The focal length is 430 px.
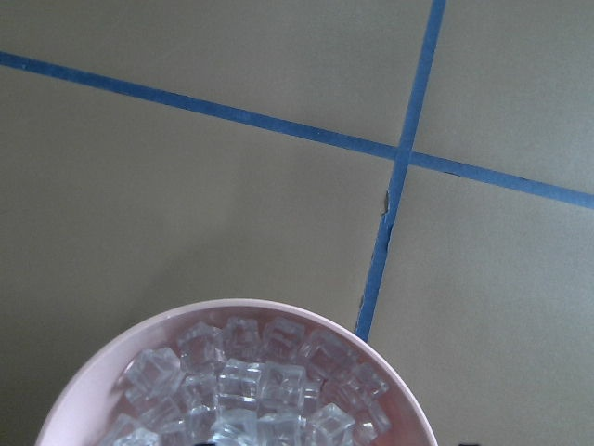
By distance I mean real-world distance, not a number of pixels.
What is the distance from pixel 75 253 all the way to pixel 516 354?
32.2 cm

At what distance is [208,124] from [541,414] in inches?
12.37

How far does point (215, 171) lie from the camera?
313 mm

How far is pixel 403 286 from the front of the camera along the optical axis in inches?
12.04

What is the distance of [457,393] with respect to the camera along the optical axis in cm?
30.0

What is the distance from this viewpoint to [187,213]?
0.311 metres

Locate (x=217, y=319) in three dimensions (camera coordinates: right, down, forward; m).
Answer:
(-0.048, 0.058, 0.254)

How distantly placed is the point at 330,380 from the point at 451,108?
0.691 ft

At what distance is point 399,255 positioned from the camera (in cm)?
30.7

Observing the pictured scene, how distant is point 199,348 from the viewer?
253 millimetres

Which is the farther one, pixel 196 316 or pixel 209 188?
pixel 209 188

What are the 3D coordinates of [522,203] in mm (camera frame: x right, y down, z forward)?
(163, -13, 310)

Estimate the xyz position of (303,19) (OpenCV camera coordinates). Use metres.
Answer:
(0.004, -0.151, 0.322)

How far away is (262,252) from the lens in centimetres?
30.8

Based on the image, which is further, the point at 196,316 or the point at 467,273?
the point at 467,273

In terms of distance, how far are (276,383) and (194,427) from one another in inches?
2.10

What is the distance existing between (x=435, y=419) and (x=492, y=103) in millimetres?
230

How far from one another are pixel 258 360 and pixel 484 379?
6.48 inches

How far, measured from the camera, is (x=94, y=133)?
316 millimetres

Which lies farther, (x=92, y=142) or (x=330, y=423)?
(x=92, y=142)

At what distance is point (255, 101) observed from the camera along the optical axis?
31.7cm
